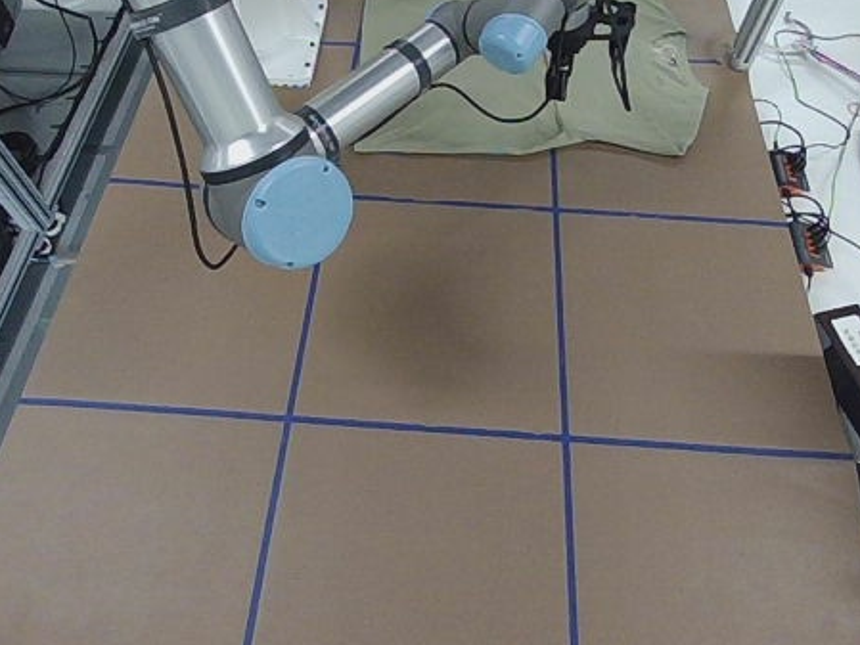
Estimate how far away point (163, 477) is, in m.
0.977
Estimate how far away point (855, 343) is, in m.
1.132
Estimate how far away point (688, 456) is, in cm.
99.2
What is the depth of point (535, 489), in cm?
96.7
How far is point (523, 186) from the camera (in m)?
1.269
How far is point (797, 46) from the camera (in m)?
1.630
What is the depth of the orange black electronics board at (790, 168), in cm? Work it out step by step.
Actual span ≈ 9.1 cm
Edge pixels: (785, 145), (795, 192)
Span in pixels = √((795 − 785)² + (192 − 145)²) = 48 px
Focal length ≈ 710 px
Depth = focal length × actual span ÷ span in pixels = 710 × 9.1 ÷ 48 = 134.6 cm
